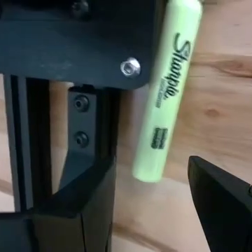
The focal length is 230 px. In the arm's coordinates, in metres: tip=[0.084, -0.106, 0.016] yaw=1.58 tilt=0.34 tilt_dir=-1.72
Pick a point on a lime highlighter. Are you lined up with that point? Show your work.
Lime highlighter: pixel (166, 91)
Spot straight below the gripper: (161, 155)
Gap right in the image ≈ 0.001 m
Gap up in the image ≈ 0.034 m
Image right, in the arm's axes = (cos(yaw), sin(yaw)) = (cos(1.58), sin(1.58)) = (-0.009, 1.000)
Image up, in the arm's axes = (-sin(yaw), cos(yaw)) = (-1.000, -0.009)
Move = gap right × image right + gap up × image up = 0.001 × (-0.009, 1.000) + 0.034 × (-1.000, -0.009) = (-0.034, 0.001) m
Goal = tip + move = (0.084, -0.106) + (-0.034, 0.001) = (0.050, -0.105) m
Distance to move = √((-0.034)² + 0.001²) = 0.034 m
Lined up (within 0.02 m)? 0.034 ≥ 0.02, so no
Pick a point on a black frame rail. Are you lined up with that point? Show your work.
Black frame rail: pixel (38, 140)
Spot straight below the gripper: (161, 155)
Gap right in the image ≈ -0.089 m
Gap up in the image ≈ -0.004 m
Image right, in the arm's axes = (cos(yaw), sin(yaw)) = (cos(1.58), sin(1.58)) = (-0.009, 1.000)
Image up, in the arm's axes = (-sin(yaw), cos(yaw)) = (-1.000, -0.009)
Move = gap right × image right + gap up × image up = -0.089 × (-0.009, 1.000) + (-0.004) × (-1.000, -0.009) = (0.005, -0.089) m
Goal = tip + move = (0.084, -0.106) + (0.005, -0.089) = (0.089, -0.195) m
Distance to move = √(0.005² + (-0.089)²) = 0.089 m
Lined up (within 0.02 m)? 0.089 ≥ 0.02, so no
